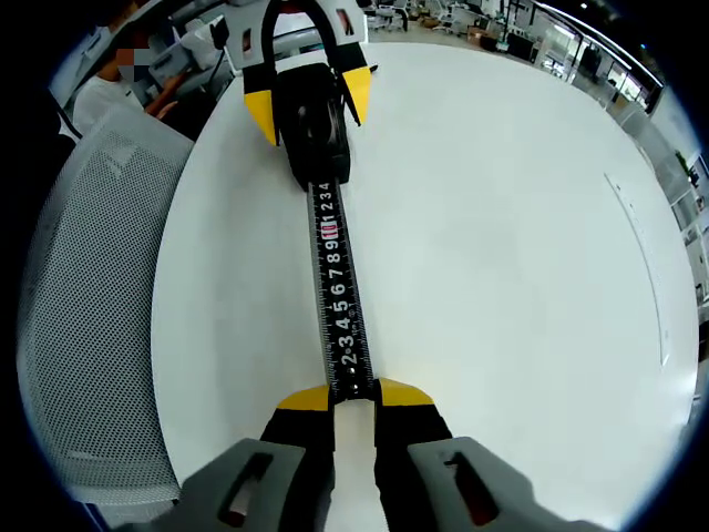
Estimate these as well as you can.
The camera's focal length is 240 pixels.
How far do you reckon the spot at (172, 270) is from the spot at (495, 226) (cm)? Number only.
Answer:
27.5
how far is the spot at (221, 208) from the spot at (460, 378) in real life
Give it in cm. Number only.
Answer:
22.9
Need depth of the spot at (174, 293) from the camera. Give it in cm. Number only.
Answer:
15.6
Depth estimate for the spot at (414, 293), please. Give it in cm. Number only.
Answer:
14.2
Please report the distance between the lens and the spot at (460, 378). Give it in cm. Number only.
Answer:
12.2
Which one is more in the foreground, the spot at (221, 208) or the spot at (495, 226)?
Answer:
spot at (495, 226)
Estimate the camera's range to the spot at (407, 341). Give it in cm. Number only.
Answer:
13.2
